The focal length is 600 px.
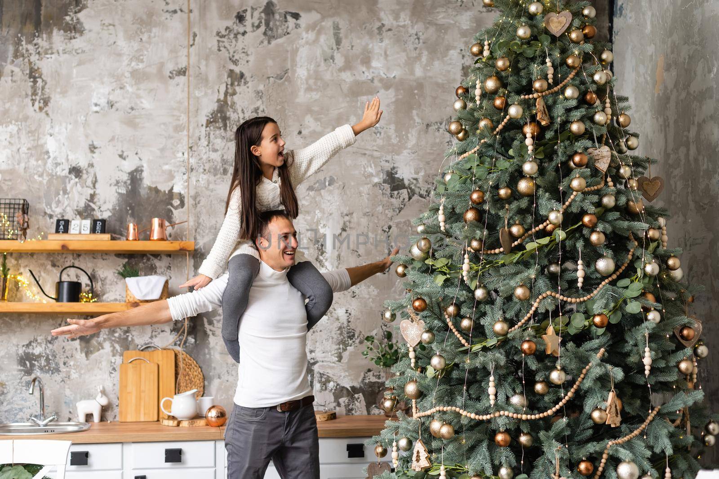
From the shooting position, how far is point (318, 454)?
2.50 meters

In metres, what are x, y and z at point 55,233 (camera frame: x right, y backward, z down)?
(-1.66, -3.28, -0.03)

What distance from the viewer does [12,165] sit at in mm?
3445

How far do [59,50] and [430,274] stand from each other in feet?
8.87

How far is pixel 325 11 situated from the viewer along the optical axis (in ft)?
11.7

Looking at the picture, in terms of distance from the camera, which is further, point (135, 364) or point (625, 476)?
point (135, 364)

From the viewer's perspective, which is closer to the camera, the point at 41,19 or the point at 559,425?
the point at 559,425

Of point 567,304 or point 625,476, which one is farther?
point 567,304

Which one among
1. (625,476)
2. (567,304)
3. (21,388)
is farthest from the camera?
(21,388)

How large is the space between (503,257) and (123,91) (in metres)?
2.56

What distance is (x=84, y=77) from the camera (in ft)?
11.4

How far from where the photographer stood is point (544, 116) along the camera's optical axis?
1.95 metres

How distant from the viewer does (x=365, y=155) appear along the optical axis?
354 cm

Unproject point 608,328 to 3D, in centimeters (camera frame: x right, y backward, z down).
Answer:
(81, -194, 29)

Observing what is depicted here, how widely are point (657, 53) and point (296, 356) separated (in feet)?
7.70

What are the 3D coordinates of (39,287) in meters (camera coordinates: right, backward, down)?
(-1.79, -3.36, 0.27)

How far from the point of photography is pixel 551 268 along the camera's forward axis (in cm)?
195

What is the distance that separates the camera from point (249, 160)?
8.21ft

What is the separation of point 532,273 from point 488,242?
20 centimetres

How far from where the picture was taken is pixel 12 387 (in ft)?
11.0

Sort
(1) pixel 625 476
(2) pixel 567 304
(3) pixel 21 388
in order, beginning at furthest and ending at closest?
(3) pixel 21 388
(2) pixel 567 304
(1) pixel 625 476

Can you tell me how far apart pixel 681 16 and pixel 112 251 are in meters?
3.07

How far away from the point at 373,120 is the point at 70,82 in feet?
6.56
